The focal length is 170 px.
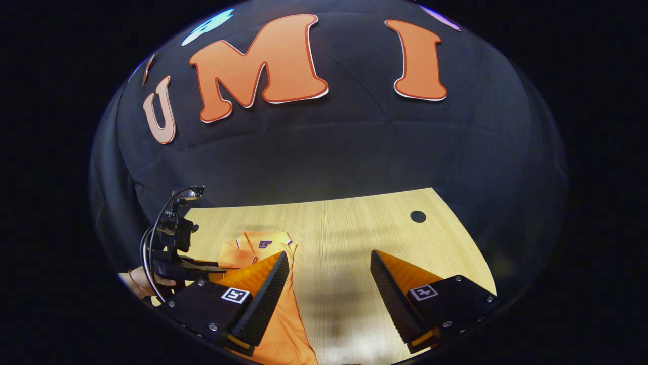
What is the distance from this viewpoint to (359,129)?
1.217 feet

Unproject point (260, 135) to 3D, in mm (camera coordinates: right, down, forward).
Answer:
(-166, -151, 380)

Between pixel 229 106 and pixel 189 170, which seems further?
pixel 189 170

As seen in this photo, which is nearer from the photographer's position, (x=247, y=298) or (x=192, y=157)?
(x=247, y=298)

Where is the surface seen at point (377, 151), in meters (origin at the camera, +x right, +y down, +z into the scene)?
(0.143, -0.108, 0.417)

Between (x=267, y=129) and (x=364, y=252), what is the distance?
1.382 feet

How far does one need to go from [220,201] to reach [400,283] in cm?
69.2

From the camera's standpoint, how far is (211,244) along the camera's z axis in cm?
41.0

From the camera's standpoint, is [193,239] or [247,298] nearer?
[247,298]

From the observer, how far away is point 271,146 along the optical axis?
40.8cm

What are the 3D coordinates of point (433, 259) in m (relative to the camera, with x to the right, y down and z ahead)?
(0.259, 0.197, 0.289)

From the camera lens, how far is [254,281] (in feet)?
0.288

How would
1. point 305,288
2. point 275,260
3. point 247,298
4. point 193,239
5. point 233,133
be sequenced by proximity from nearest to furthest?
point 247,298, point 275,260, point 305,288, point 233,133, point 193,239

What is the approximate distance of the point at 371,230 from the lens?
422 mm

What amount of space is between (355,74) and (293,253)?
50.1 cm

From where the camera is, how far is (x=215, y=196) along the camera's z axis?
55.6 centimetres

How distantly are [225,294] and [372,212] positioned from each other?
1.558 feet

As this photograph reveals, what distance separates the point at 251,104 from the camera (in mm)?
314

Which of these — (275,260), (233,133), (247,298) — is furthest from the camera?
(233,133)

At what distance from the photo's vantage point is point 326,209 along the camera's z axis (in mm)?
531

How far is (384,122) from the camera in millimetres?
352

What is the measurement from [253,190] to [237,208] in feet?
0.473

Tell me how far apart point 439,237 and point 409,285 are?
0.375 metres
